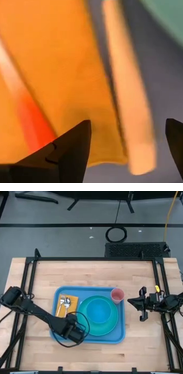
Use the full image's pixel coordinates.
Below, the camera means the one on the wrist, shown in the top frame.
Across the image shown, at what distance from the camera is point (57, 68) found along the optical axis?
0.113 meters

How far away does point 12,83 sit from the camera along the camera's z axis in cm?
11.8

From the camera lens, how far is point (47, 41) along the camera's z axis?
0.111m

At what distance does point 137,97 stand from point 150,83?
1.3cm

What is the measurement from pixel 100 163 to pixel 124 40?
0.085 meters

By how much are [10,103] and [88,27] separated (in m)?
0.071

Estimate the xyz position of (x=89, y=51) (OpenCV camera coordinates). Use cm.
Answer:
(-0.1, -2.5, 10.9)

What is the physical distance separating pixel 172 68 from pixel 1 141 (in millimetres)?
127

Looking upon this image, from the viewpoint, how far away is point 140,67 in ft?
0.365

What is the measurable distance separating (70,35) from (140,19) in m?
0.045

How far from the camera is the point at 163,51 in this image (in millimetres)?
109

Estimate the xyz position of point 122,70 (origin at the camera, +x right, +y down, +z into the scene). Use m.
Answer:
(0.020, -0.013, 0.109)

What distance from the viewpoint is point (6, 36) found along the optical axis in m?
0.114

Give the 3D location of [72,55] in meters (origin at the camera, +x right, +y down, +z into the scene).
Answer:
(-0.012, -0.022, 0.111)

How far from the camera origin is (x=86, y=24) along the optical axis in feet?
0.352

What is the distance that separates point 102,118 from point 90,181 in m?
0.048

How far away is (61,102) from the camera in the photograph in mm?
117

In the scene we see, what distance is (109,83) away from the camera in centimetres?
11.2
